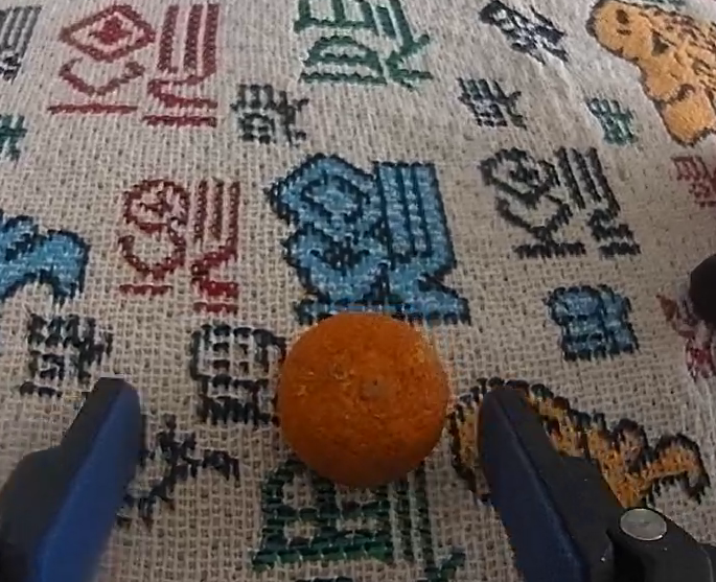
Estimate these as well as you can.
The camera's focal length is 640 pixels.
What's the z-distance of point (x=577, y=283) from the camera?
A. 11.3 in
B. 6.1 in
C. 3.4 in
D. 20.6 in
B. 6.1 in
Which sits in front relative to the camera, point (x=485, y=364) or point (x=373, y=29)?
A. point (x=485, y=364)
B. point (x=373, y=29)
A. point (x=485, y=364)
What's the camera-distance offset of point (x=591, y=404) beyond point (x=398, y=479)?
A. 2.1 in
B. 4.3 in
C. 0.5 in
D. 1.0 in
D. 1.0 in
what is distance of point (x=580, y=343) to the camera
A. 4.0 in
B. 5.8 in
B. 5.8 in
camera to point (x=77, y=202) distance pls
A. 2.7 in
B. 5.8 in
B. 5.8 in
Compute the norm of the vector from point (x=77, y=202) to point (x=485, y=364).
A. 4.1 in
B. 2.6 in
A. 4.1 in
